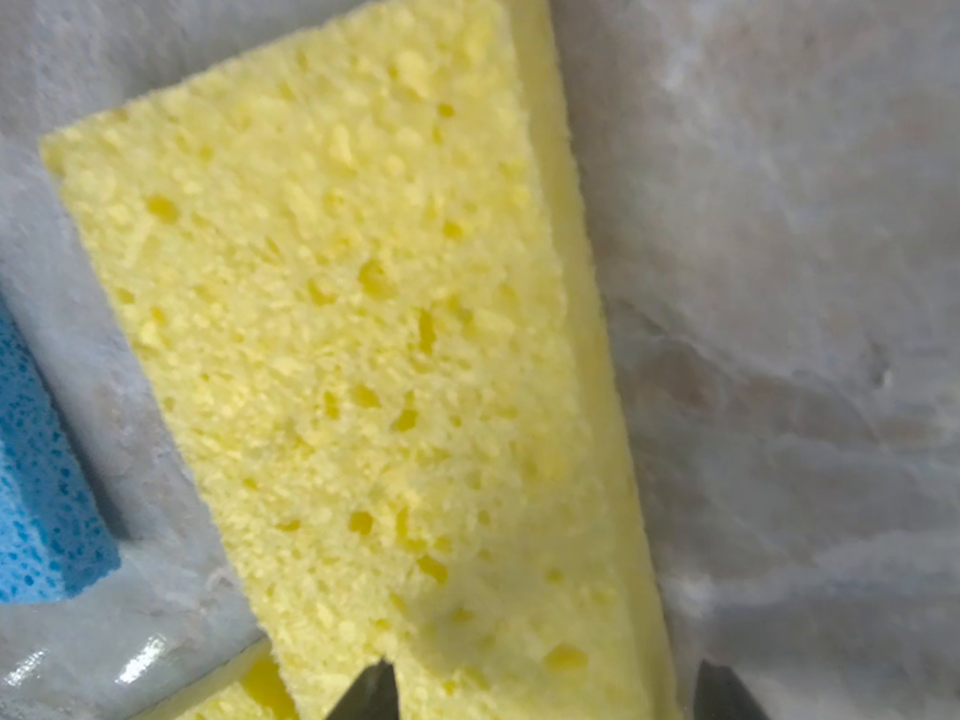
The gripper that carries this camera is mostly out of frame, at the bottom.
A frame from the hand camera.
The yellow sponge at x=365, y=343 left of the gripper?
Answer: yes
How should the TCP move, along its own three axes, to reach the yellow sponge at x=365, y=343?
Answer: left 0.023 m, up 0.053 m, forward 0.012 m
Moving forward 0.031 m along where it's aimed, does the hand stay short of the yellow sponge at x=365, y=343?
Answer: no
